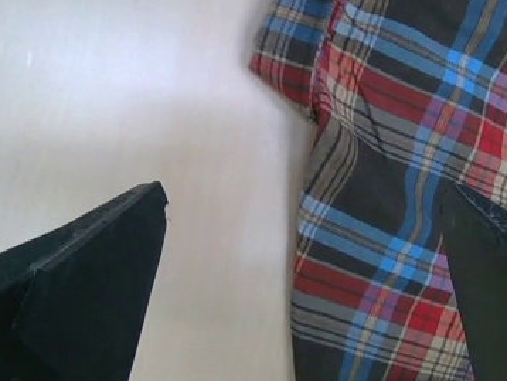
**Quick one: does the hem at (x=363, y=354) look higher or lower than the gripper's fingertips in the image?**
lower

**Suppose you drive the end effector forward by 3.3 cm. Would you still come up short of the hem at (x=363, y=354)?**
no

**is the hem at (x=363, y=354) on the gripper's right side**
yes

